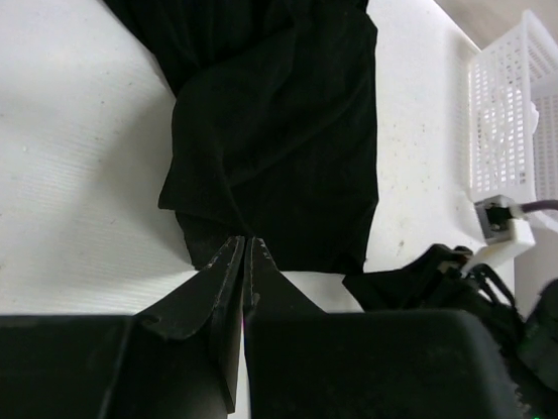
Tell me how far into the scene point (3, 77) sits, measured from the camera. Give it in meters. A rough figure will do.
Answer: 0.25
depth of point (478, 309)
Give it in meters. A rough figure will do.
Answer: 0.33
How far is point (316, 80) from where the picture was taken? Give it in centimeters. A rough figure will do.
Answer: 44
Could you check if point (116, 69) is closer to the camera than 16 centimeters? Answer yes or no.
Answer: no
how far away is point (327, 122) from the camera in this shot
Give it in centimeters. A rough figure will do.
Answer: 44
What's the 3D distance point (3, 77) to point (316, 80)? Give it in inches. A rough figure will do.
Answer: 12
